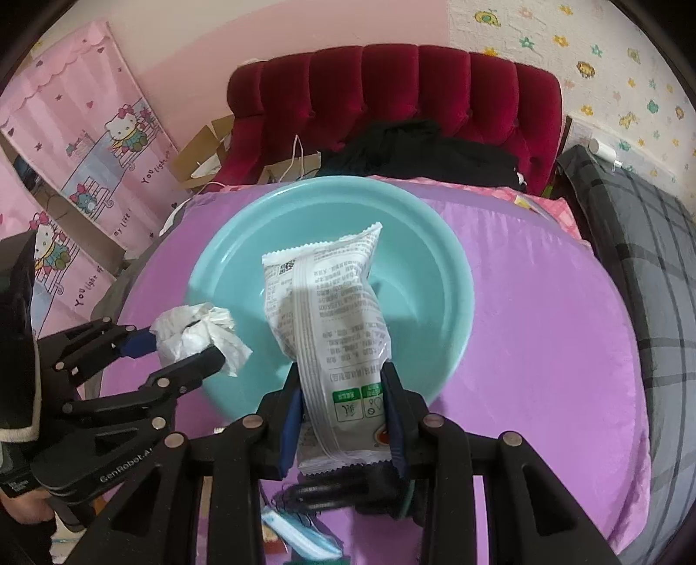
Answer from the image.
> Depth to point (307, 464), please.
That's 11.1 cm.
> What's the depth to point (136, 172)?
89.0 cm or so.
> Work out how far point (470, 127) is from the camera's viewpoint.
About 68.0 cm from the camera.
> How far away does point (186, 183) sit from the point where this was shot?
About 90.3 cm from the camera.
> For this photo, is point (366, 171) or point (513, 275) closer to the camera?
The closer one is point (513, 275).
